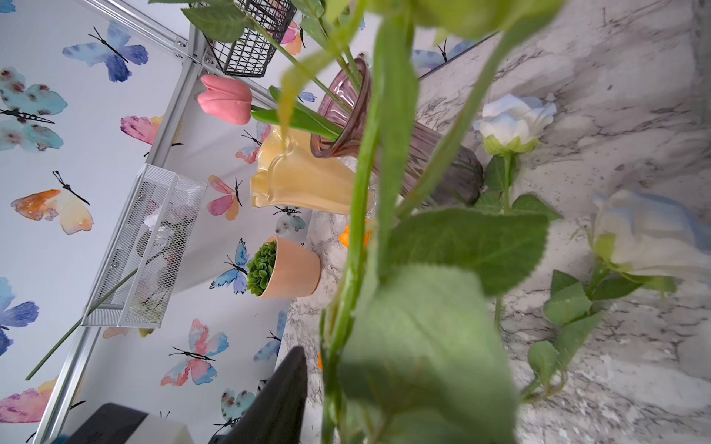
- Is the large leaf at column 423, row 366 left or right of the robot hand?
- Right.
